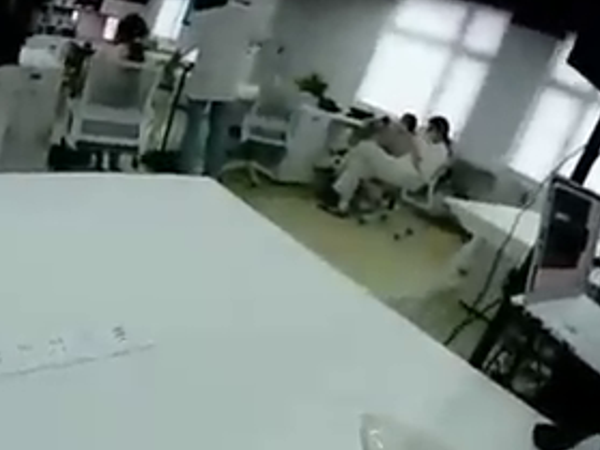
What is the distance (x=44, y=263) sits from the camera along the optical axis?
61.1cm

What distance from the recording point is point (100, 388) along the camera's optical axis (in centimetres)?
43.3

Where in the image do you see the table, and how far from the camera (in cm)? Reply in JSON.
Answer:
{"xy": [205, 270], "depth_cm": 74.8}

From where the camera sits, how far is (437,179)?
4.217 metres

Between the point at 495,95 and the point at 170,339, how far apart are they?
483.1cm

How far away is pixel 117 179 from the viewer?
39.90 inches

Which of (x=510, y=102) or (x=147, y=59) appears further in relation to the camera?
(x=510, y=102)

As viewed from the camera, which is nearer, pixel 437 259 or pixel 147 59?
pixel 147 59

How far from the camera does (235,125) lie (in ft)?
11.864

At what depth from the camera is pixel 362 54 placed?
18.290ft

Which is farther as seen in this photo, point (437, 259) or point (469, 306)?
point (437, 259)

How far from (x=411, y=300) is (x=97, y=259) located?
2429 mm

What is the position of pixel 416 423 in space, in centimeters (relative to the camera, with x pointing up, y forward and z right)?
(-25.0, 52.5, 14.1)

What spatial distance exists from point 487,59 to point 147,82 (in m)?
3.711

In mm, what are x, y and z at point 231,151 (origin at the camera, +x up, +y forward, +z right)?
(624, 3850, -600)

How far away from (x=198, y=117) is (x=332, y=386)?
316.0cm

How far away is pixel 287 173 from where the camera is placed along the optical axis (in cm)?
428.9

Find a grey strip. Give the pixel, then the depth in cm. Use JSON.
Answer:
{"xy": [37, 354], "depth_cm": 44.4}

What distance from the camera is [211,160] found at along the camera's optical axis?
11.690 feet
